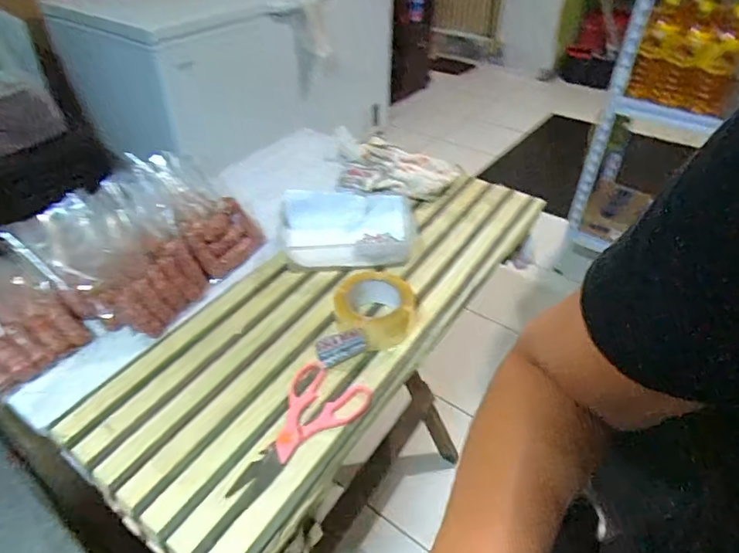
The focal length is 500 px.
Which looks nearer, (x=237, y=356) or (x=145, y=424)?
(x=145, y=424)

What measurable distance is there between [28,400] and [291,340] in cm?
34.3

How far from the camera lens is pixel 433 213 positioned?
94.0 cm

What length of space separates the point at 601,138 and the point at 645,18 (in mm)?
348

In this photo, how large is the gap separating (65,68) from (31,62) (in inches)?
17.49

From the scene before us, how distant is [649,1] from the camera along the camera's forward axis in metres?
1.35

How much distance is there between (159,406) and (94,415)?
0.07 metres

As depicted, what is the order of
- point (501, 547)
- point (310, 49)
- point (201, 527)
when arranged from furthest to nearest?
point (310, 49) > point (201, 527) > point (501, 547)

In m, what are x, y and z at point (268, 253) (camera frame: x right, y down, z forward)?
(-0.172, -0.039, 0.854)

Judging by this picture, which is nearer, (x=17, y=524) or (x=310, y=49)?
(x=17, y=524)

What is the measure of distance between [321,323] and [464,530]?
1.614 ft

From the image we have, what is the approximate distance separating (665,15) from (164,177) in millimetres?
1345

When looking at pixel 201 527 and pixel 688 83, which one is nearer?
pixel 201 527

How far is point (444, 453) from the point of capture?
135.3 centimetres

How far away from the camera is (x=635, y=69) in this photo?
4.641ft

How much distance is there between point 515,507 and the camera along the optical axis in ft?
0.91

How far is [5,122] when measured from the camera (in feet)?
5.27

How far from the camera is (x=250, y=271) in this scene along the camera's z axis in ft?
2.69

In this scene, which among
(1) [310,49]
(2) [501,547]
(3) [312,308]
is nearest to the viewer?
(2) [501,547]

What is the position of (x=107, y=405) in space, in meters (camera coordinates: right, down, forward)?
(-0.330, 0.163, 0.633)

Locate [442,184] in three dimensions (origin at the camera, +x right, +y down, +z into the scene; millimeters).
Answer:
(143, -180, 985)

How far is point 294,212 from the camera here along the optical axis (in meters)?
0.87

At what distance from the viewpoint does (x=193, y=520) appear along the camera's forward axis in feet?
1.74
